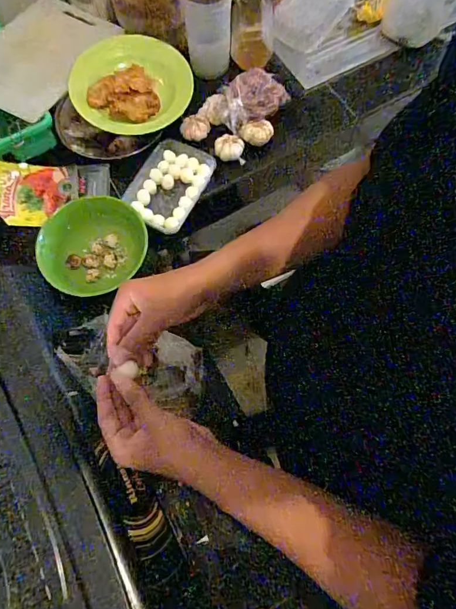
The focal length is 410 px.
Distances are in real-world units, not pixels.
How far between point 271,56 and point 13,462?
0.820 metres

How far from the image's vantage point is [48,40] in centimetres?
77.5

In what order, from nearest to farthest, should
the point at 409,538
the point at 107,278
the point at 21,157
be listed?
the point at 409,538 → the point at 107,278 → the point at 21,157

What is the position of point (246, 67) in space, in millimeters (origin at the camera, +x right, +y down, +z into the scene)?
(36, -476, 808)

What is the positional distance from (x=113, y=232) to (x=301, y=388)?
399 millimetres

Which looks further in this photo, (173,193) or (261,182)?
(261,182)

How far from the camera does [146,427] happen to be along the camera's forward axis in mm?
457

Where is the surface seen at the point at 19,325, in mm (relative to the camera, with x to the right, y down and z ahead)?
(-294, 28, 568)

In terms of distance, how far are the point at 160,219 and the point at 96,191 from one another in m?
0.152

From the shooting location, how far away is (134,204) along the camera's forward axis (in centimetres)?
69.8

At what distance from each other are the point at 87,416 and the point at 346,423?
1.073 feet

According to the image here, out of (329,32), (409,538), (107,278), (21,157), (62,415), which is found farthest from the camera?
(329,32)

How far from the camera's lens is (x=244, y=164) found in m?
0.785

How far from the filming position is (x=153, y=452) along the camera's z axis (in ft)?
1.456

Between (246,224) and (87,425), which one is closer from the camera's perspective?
(87,425)

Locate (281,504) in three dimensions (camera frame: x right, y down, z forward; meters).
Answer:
(0.055, 0.208, 0.434)

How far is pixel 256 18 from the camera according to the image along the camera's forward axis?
29.79 inches

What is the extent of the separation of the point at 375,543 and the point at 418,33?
92.4 cm

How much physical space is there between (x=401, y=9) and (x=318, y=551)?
0.963 metres

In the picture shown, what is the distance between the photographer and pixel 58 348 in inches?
22.25

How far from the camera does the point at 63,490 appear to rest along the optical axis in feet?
1.646

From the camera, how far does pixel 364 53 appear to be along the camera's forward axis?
83.8cm

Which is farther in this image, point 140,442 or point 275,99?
point 275,99
